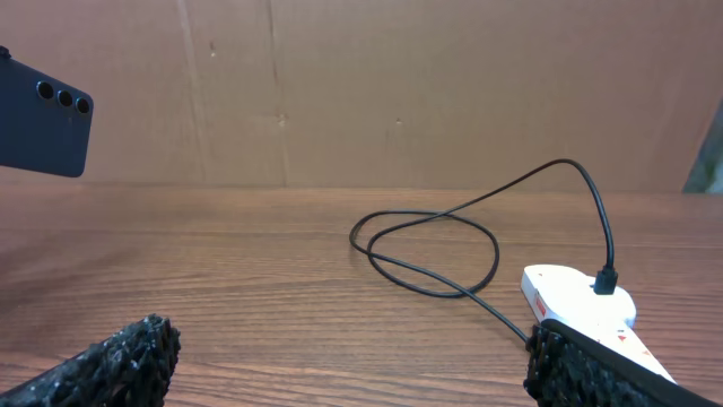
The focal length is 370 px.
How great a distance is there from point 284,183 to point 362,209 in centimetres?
16.9

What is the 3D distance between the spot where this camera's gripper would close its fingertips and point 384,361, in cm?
23.4

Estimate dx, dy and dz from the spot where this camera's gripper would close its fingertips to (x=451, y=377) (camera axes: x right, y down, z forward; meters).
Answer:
(0.074, 0.104, 0.195)

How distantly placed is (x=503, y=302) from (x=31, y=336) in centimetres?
45.3

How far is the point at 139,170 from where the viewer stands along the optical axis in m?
0.659

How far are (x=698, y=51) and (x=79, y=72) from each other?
938mm

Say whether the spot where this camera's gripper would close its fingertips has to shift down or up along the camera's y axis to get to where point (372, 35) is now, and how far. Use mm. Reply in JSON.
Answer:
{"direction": "up", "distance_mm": 280}

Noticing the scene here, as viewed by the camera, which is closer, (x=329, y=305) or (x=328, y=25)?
(x=329, y=305)

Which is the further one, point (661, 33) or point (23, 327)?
point (661, 33)

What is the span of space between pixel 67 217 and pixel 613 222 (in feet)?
2.639

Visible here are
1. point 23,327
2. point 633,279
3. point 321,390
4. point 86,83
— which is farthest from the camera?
point 86,83

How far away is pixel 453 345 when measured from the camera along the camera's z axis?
32.0 centimetres

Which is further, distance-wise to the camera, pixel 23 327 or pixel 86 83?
pixel 86 83

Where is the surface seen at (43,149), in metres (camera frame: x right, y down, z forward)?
(-0.245, -0.041, 0.283)

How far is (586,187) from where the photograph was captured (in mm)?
605

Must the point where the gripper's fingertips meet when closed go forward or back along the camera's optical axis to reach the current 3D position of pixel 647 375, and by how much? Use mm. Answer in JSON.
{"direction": "back", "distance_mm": 30}

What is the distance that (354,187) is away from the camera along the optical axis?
640 millimetres

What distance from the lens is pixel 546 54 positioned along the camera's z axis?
0.530m

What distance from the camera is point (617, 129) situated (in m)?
0.566

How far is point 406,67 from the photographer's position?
0.553m

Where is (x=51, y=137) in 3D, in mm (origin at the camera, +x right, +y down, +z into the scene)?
(-243, -51, 287)

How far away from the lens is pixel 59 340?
334mm

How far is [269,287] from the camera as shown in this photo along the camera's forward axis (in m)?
0.396

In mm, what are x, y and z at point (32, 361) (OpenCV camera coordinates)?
(-281, 137, 313)

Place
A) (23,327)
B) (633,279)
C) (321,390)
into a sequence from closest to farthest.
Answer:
(321,390) → (23,327) → (633,279)

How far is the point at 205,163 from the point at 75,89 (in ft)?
1.131
